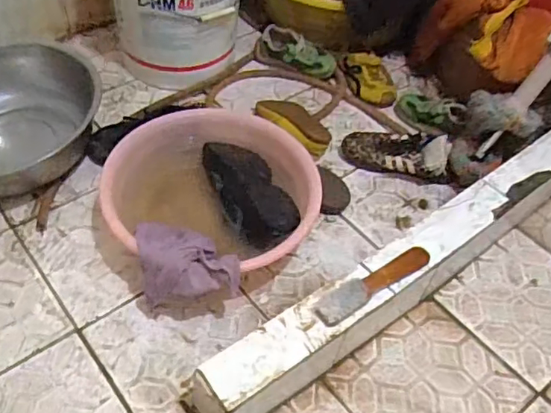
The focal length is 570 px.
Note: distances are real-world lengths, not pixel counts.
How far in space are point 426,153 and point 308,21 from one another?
41.2 cm

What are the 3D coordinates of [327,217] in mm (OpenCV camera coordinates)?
(96, 20, 1060)

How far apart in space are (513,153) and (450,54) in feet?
0.955

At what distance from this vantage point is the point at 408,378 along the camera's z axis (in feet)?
2.864

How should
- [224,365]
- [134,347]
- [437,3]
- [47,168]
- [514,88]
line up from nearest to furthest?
[224,365], [134,347], [47,168], [514,88], [437,3]

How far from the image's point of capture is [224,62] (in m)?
1.288

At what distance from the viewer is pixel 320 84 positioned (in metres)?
1.288

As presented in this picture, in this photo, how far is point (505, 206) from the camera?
939mm

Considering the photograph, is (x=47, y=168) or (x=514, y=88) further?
(x=514, y=88)

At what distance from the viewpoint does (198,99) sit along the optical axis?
1225 mm

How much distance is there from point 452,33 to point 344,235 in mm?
513

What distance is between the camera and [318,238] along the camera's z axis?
103.3 centimetres

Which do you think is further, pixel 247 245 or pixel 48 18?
pixel 48 18

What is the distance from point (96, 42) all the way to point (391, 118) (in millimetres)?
707

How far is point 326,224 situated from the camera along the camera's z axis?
1.049 m

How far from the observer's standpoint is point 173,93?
1215mm

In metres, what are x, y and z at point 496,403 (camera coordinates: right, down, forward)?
(0.326, 0.291, 0.856)

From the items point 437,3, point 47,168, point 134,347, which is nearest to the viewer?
point 134,347

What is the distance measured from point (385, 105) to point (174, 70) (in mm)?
470

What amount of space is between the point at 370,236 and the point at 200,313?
1.121ft

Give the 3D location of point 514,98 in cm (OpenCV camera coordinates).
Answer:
(44.8, -20.2, 108.9)

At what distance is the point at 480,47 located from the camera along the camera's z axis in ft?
3.583

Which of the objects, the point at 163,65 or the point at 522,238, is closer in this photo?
the point at 522,238
